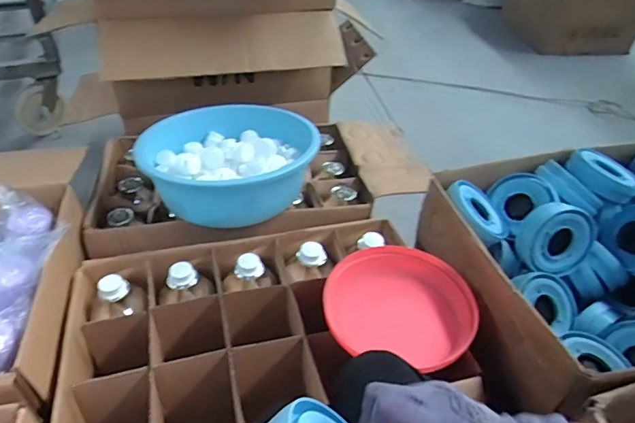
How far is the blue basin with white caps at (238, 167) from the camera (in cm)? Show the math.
Edge pixels: (132, 147), (321, 146)
Real span ~ 40.5 cm
Span in the image = sqrt((321 - 132)**2 + (147 - 146)**2) = 189 px
Focal length ~ 470 px
Distance = focal length * real span / span in the image = 470 * 40.5 / 189 = 100.7 cm
